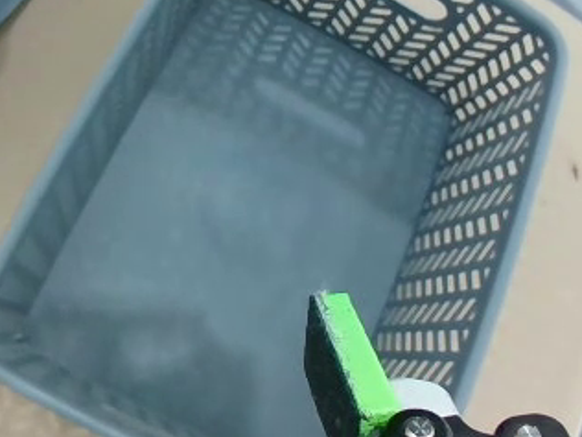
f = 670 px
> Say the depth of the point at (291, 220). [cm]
42.9
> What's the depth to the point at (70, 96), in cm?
40.6
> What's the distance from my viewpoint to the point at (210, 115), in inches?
16.8
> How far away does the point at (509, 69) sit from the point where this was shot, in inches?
16.1
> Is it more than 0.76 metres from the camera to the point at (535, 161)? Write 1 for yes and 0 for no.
0
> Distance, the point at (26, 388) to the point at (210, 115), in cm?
22.7
